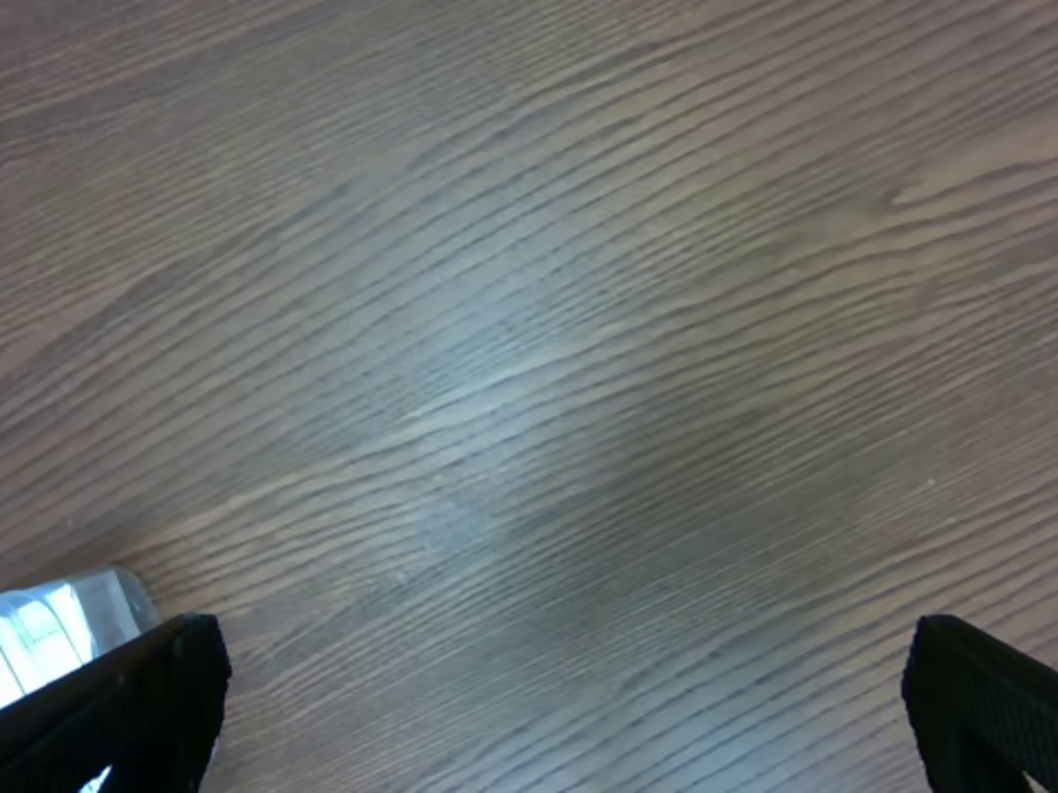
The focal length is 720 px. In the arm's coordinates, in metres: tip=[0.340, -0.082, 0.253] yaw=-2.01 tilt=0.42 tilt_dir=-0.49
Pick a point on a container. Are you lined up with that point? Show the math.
Container: pixel (9, 639)
Where the gripper would land: (545, 457)
Gap right in the picture ≈ -0.235 m
Gap up in the picture ≈ -0.078 m
Picture right, in the arm's axes = (cos(yaw), sin(yaw)) = (cos(-2.01), sin(-2.01)) = (-0.425, -0.905)
Picture up, in the arm's axes = (-sin(yaw), cos(yaw)) = (0.905, -0.425)
Move = gap right · picture right + gap up · picture up = -0.235 · (-0.425, -0.905) + (-0.078) · (0.905, -0.425) = (0.029, 0.246) m
New position = tip + move = (0.340, -0.082) + (0.029, 0.246) = (0.369, 0.164) m
Distance to move = √(0.029² + 0.246²) = 0.248 m
Lined up (within 0.02 m)? 0.248 ≥ 0.02, so no
